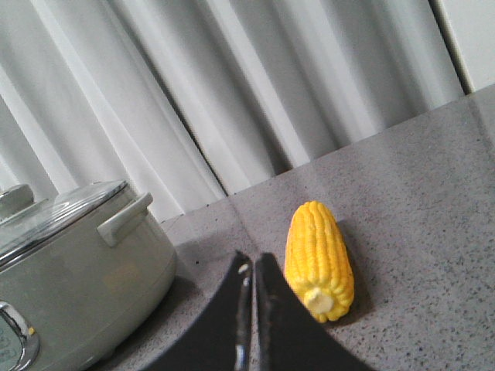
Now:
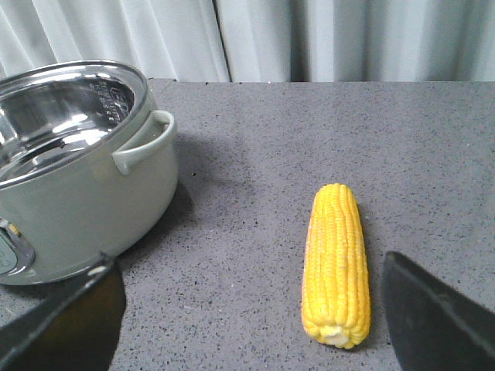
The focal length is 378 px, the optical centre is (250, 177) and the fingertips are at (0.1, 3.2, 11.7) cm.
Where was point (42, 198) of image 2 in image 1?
[38, 276]
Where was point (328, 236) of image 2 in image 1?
[298, 229]
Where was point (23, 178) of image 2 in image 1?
[17, 259]
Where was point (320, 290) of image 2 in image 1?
[292, 264]
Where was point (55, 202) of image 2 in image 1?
[49, 280]
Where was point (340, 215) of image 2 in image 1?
[308, 215]
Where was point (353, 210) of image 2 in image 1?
[321, 210]
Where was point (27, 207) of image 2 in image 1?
[25, 288]
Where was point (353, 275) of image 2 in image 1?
[321, 243]
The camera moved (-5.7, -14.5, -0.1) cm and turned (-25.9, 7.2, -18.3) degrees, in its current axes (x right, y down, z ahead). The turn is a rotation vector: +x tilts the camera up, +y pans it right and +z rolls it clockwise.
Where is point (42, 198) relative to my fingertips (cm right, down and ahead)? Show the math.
Same point in image 1: (38, 276)
Lens distortion: small
With the camera's turn undone = (38, 276) rotated by (25.9, -7.2, 18.3) degrees = (-31, 17)
Shift in y = 17 - 198 = -181 px
Pixels from centre = 17 - 177 = -160 px
Depth = (focal length × move down - pixels from centre × move ahead) / shift = (378 × (-14.5) - (-160) × (-0.1)) / (-181) = (-5481 - 16) / (-181) = -5497 / (-181) = 30.4 cm
Right of the camera ≈ -16.5 cm
Down from the camera ≈ 1.6 cm
From the fingertips = (right, down, depth) - fingertips = (-16.5, 1.6, 30.4) - (0.1, 3.2, 11.7) = (-16.6, -1.6, 18.7) cm
Is that point where the fingertips would close? no
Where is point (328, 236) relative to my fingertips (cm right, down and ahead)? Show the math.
Same point in image 1: (298, 229)
Lens distortion: small
With the camera's turn undone = (298, 229) rotated by (25.9, -7.2, 18.3) degrees = (260, 62)
Shift in y = 62 - 236 = -174 px
Pixels from centre = 62 - 177 = -115 px
Depth = (focal length × move down - pixels from centre × move ahead) / shift = (378 × (-14.5) - (-115) × (-0.1)) / (-174) = (-5481 - 11.5) / (-174) = -5492.5 / (-174) = 31.6 cm
Right of the camera = (x - centre x) × depth / focal length = (328 - 250) × 31.6 / 378 = 6.5 cm
Down from the camera = (y - centre y) × depth / focal length = (236 - 177) × 31.6 / 378 = 4.9 cm
From the fingertips = (right, down, depth) - fingertips = (6.5, 4.9, 31.6) - (0.1, 3.2, 11.7) = (6.4, 1.7, 19.9) cm
Is that point where the fingertips would close? no
